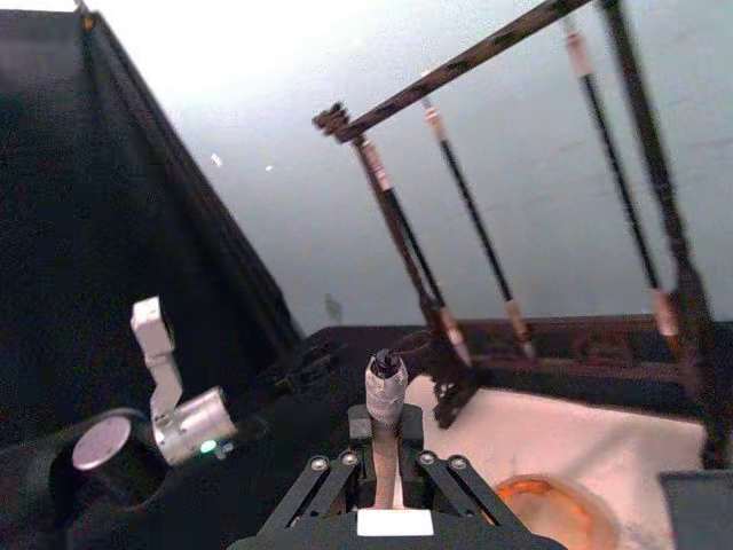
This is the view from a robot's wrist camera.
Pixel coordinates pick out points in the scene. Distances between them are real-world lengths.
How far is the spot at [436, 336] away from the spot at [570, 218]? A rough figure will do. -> About 0.21 metres.
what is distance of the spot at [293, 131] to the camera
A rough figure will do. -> About 0.78 metres.
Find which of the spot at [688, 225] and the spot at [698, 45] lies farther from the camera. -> The spot at [688, 225].
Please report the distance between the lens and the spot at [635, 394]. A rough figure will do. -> About 0.42 metres.
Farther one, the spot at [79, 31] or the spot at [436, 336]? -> The spot at [79, 31].
